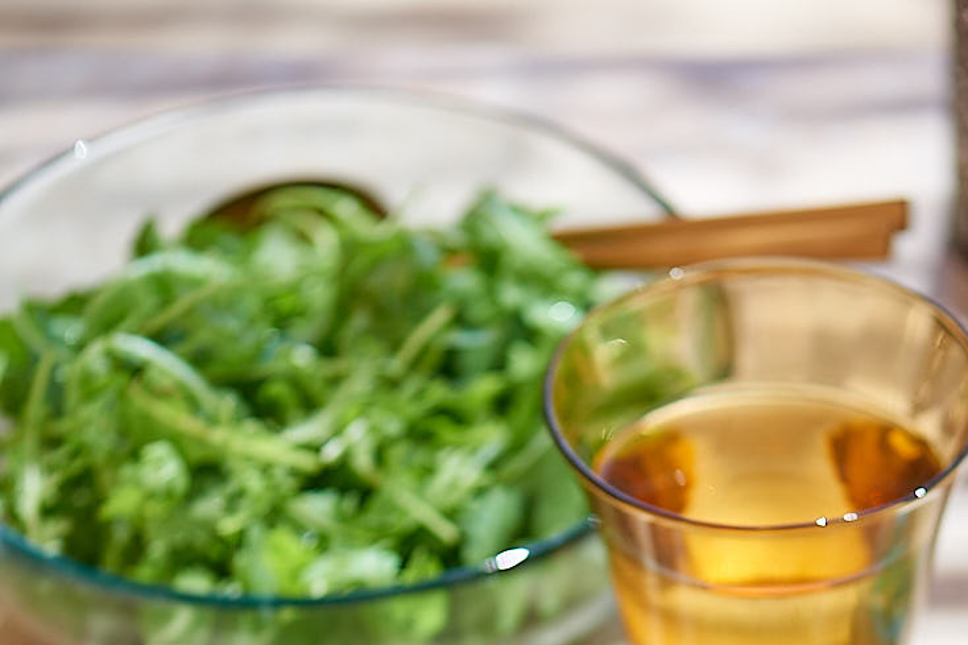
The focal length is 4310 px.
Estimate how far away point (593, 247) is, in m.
1.016
